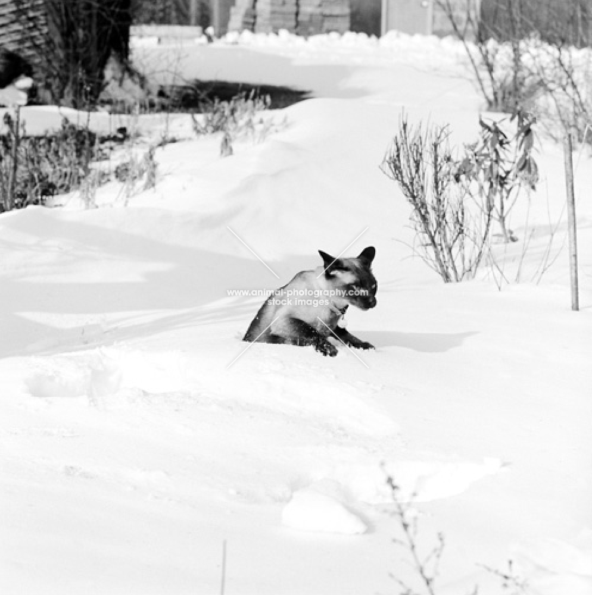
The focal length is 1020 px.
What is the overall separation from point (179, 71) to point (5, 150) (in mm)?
9379

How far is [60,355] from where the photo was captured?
4.61 m

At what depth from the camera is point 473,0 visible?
22297 millimetres

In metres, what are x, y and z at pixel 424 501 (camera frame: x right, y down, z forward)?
(0.40, 0.63, 3.13)

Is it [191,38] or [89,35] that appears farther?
[191,38]

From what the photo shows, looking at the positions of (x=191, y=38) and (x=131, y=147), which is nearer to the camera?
(x=131, y=147)

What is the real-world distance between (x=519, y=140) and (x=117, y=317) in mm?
6317

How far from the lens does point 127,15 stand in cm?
1515

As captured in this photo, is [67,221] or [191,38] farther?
[191,38]

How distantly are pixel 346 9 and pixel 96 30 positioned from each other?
13.9m

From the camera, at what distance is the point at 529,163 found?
714cm

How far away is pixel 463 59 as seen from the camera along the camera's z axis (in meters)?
19.6

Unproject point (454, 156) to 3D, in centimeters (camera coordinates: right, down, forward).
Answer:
(166, -148, 1073)

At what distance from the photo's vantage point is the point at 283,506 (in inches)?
121

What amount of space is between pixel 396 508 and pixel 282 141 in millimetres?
8239

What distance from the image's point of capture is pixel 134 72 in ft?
51.9

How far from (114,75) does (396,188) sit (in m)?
6.95

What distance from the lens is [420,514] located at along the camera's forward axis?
9.84 ft

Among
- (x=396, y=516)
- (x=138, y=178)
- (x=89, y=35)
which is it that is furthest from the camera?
(x=89, y=35)

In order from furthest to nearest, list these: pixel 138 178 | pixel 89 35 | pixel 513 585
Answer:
pixel 89 35
pixel 138 178
pixel 513 585

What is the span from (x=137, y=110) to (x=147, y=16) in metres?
16.9

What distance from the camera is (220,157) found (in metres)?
10.7

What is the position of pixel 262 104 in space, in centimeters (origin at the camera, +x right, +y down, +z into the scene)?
(-42, -239, 1262)
